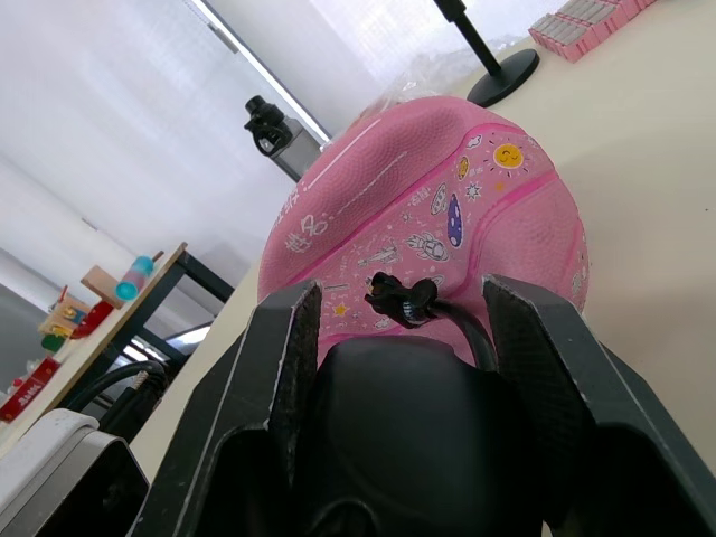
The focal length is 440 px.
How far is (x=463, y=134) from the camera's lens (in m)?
0.178

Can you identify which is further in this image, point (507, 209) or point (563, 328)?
point (507, 209)

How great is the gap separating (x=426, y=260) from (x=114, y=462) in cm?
14.6

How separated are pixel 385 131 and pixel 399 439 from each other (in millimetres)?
162

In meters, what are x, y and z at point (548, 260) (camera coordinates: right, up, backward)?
(0.067, 0.001, -0.154)

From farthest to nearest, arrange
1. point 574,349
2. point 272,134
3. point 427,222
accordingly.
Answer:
point 272,134, point 427,222, point 574,349

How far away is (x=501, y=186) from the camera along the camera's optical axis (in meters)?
0.160

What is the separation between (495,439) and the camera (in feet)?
0.213

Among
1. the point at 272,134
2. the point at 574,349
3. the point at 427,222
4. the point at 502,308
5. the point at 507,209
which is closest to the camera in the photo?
the point at 574,349

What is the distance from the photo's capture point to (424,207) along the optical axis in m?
0.205

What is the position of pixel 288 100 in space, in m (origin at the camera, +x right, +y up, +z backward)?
(-0.157, 0.359, -0.959)

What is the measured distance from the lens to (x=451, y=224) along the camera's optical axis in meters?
0.191

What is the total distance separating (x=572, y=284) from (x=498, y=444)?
0.113m

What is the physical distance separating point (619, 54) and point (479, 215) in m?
0.333

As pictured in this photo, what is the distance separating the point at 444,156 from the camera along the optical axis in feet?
0.623

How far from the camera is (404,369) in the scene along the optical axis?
7.3 centimetres

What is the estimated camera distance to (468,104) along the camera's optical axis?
0.185m

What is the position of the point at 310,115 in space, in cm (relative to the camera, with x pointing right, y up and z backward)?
(-10.8, 32.7, -96.7)

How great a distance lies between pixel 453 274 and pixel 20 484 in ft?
0.547

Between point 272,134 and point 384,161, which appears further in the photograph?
point 272,134

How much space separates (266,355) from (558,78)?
18.62 inches

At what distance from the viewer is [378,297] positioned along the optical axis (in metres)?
0.193

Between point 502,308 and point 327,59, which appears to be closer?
point 502,308
